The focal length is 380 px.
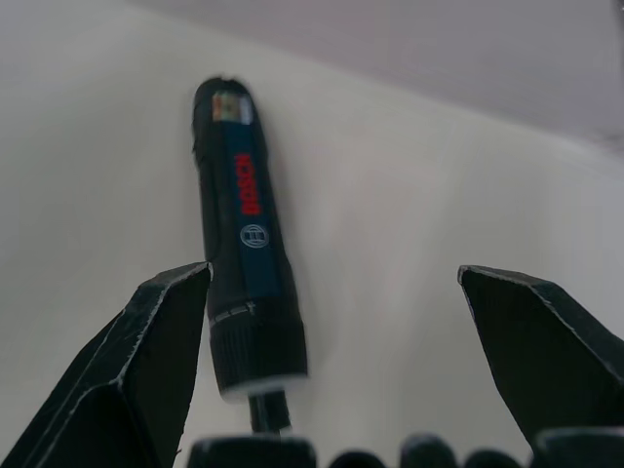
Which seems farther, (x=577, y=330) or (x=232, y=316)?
(x=232, y=316)

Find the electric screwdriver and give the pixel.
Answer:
[245, 283]

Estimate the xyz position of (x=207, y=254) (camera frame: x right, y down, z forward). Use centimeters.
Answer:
(-4.3, 0.8, 15.8)

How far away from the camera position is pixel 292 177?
0.204 meters

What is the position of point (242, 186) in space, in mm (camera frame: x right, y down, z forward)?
(-29, -21, 165)

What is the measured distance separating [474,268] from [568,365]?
0.111 ft

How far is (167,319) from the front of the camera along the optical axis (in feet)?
0.232

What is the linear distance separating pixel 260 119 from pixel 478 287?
0.543 ft

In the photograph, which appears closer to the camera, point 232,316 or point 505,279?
point 505,279

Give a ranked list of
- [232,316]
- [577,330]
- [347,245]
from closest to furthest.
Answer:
[577,330] → [232,316] → [347,245]

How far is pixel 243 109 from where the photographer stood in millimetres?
191

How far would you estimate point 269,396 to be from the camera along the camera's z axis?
0.135 m

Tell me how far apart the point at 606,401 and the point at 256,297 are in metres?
0.106

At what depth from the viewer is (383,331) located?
0.530ft

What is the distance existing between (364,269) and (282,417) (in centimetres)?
7.5

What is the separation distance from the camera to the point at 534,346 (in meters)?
0.072

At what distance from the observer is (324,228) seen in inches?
7.50

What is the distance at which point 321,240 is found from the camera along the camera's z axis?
18.7 cm
